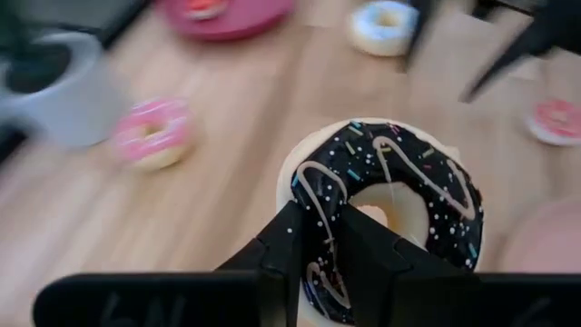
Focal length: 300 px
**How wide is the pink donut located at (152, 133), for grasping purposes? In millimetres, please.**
I'd estimate 69 millimetres.

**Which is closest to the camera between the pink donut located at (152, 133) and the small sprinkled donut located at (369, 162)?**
The small sprinkled donut, it seems.

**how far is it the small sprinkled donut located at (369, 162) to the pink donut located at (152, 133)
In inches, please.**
Looks like 9.6 inches.

